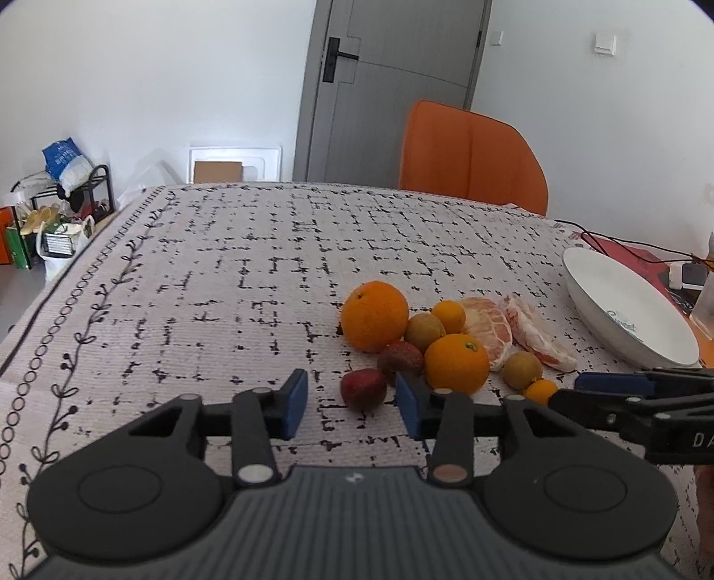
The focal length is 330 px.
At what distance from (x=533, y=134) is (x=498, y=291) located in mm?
1225

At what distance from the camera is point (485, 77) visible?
4.392ft

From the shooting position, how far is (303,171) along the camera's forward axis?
156.5 cm

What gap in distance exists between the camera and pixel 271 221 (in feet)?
1.068

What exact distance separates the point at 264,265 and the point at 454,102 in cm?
170.3

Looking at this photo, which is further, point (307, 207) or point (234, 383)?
point (307, 207)

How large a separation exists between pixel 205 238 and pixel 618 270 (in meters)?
0.485

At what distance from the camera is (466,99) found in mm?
1475

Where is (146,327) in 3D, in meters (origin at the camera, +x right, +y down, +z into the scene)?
(-0.131, 0.019, 0.180)

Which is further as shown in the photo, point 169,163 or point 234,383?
point 169,163

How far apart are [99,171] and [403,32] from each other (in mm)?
1652

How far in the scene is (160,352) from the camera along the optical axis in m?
0.168

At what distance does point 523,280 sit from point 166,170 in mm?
1674

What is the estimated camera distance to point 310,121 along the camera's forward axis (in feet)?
4.677

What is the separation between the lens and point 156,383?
0.152 m

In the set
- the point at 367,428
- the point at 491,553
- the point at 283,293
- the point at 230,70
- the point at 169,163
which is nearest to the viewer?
the point at 491,553

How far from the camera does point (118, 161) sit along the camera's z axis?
1282 mm

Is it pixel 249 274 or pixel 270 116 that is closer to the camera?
pixel 249 274

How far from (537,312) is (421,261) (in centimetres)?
11.6

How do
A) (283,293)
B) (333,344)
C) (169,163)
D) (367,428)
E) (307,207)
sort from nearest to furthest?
(367,428) → (333,344) → (283,293) → (307,207) → (169,163)

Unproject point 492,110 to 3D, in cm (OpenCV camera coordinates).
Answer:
(68.1, -92.0, 134.0)

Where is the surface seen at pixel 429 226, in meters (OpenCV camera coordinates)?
(0.089, -0.084, 0.379)

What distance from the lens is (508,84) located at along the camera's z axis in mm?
1191
